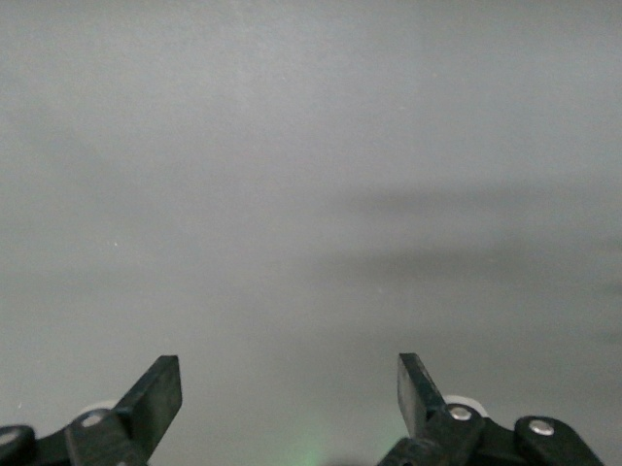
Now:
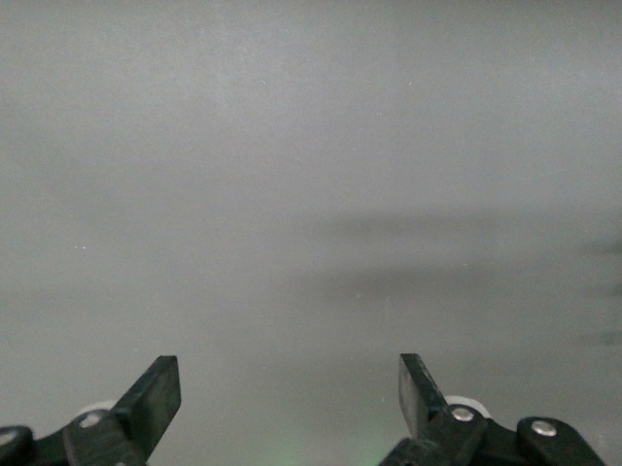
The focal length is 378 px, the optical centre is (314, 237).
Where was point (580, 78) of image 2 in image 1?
[621, 62]
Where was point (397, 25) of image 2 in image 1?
[420, 15]
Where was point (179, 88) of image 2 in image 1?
[200, 87]
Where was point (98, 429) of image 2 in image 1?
on the gripper
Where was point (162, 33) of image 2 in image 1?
[183, 32]
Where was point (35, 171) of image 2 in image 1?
[67, 171]
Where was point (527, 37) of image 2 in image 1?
[562, 20]
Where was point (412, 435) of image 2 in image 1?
on the gripper
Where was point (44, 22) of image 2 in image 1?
[70, 27]
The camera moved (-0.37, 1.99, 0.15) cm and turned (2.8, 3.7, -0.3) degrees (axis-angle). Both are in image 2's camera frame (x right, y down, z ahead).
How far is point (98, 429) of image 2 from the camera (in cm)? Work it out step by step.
Match in image 1: it moves with the camera, so can't triangulate
Estimated depth: about 10.1 cm
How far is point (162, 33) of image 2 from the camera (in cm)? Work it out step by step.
Match in image 1: (183, 32)
Lens distortion: small
Corrected for the turn = (183, 32) rotated by (-2.8, -3.7, 0.3) degrees = (160, 50)
Disparity in y = 50 - 33 = 17 px
Pixels from centre = 50 - 237 = -187 px
Depth = (focal length * move down - pixels from centre * move ahead) / disparity = (378 * 1.99 - (-187) * 0.15) / 17 = (752.22 - (-28.05)) / 17 = 780.27 / 17 = 45.9 cm
